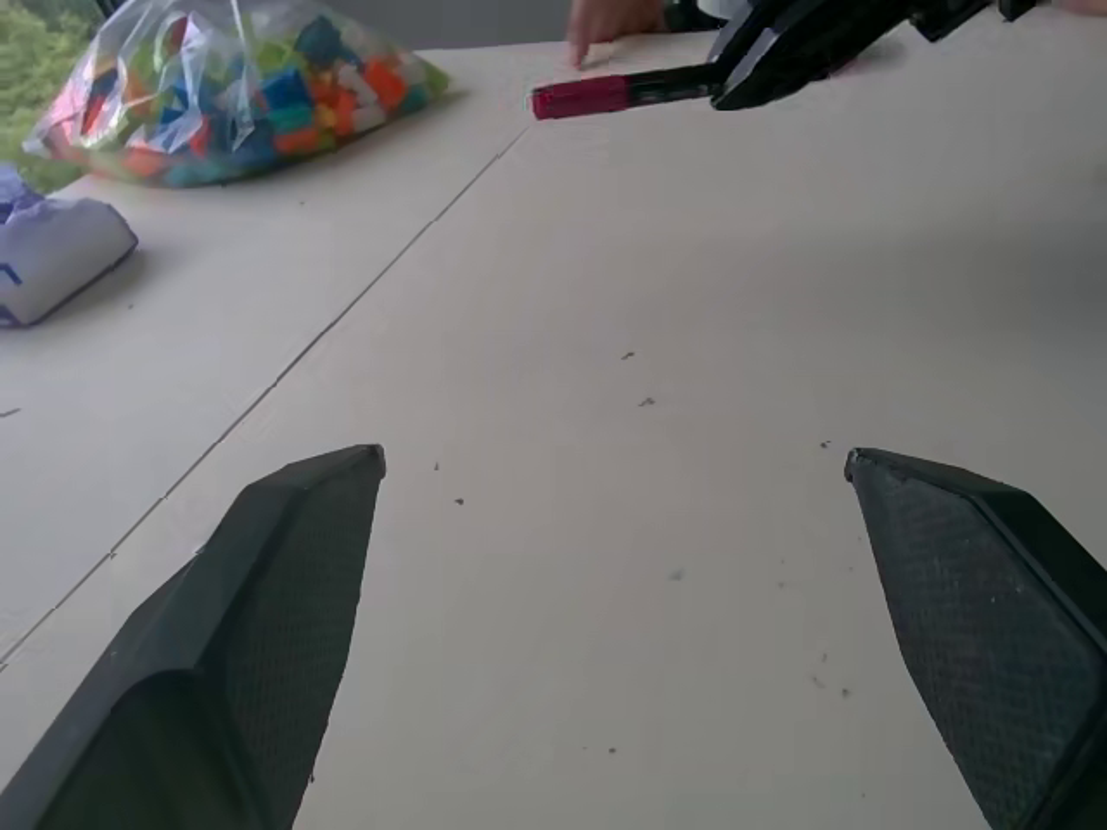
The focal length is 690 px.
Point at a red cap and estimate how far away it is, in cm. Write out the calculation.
Pixel: (585, 95)
Opposite edges: (531, 103), (627, 91)
Span in pixels = sqrt((627 - 531)^2 + (103 - 91)^2) = 97 px
Actual span: about 3.5 cm
Distance from the camera = focal length * actual span / span in pixels = 690 * 3.5 / 97 = 24.9 cm
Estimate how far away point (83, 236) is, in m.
0.377
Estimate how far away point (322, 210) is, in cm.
41.7
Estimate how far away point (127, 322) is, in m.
0.354
